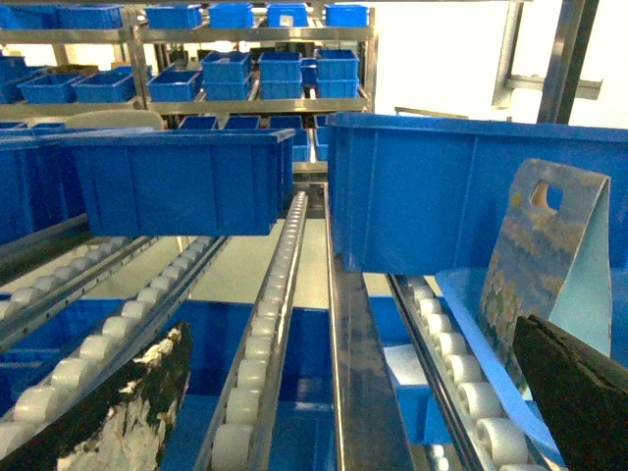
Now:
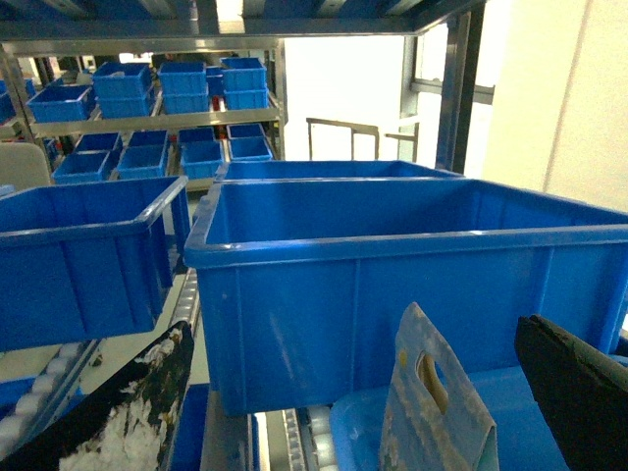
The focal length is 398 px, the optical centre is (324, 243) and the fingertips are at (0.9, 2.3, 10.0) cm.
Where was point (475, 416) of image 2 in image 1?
[591, 184]
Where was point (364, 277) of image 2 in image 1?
[480, 154]
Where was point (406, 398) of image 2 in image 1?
[517, 230]
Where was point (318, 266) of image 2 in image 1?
[441, 140]
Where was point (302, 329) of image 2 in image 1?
[421, 196]
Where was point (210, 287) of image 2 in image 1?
[352, 148]
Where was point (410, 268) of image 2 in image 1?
[521, 152]
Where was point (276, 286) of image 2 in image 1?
[404, 153]
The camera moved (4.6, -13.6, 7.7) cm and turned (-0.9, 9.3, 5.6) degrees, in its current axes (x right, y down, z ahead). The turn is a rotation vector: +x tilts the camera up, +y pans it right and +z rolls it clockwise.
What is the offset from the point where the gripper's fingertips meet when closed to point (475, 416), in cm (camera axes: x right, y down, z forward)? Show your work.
Same point in image 1: (591, 184)
Lens distortion: small
With the camera's turn undone = (591, 184) rotated by (0.9, -9.3, -5.6) degrees = (500, 162)
Parallax in y = 162 - 416 = -254 px
Pixels from centre = 162 - 243 = -81 px
Depth = (focal length * move down - pixels from centre * move ahead) / parallax = (398 * (-13.6) - (-81) * 7.7) / (-254) = (-5412.8 - (-623.7)) / (-254) = -4789.1 / (-254) = 18.9 cm
Right of the camera ≈ 7.3 cm
Down from the camera ≈ 8.3 cm
Offset = (right, down, depth) - fingertips = (7.3, 8.3, 18.9) - (0.9, 2.3, 10.0) = (6.4, 6.0, 8.9) cm
Is that point where the fingertips would close? no
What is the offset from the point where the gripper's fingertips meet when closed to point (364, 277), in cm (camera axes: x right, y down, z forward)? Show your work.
Same point in image 1: (480, 154)
Lens distortion: small
With the camera's turn undone = (480, 154) rotated by (0.9, -9.3, -5.6) degrees = (401, 141)
Parallax in y = 141 - 277 = -136 px
Pixels from centre = 141 - 243 = -102 px
Depth = (focal length * move down - pixels from centre * move ahead) / parallax = (398 * (-13.6) - (-102) * 7.7) / (-136) = (-5412.8 - (-785.4)) / (-136) = -4627.4 / (-136) = 34.0 cm
Right of the camera = (x - centre x) * depth / focal length = (364 - 324) * 34.0 / 398 = 3.4 cm
Down from the camera = (y - centre y) * depth / focal length = (277 - 243) * 34.0 / 398 = 2.9 cm
Offset = (right, down, depth) - fingertips = (3.4, 2.9, 34.0) - (0.9, 2.3, 10.0) = (2.5, 0.6, 24.0) cm
Is that point where the fingertips would close? no
